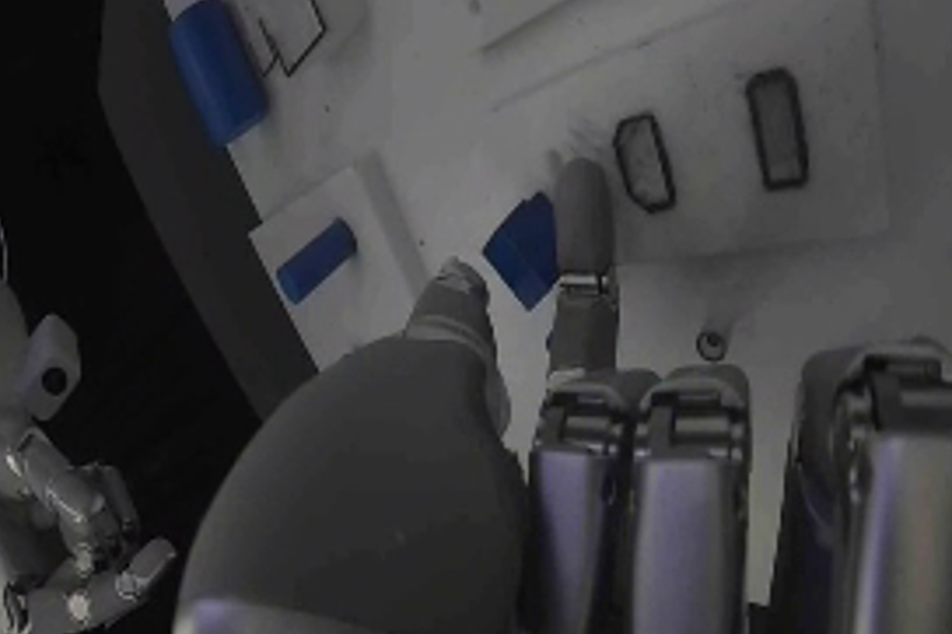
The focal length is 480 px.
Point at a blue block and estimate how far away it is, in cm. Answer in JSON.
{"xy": [208, 43], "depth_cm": 20.1}
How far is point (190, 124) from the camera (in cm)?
32.3
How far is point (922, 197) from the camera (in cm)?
9.2
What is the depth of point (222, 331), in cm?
54.2
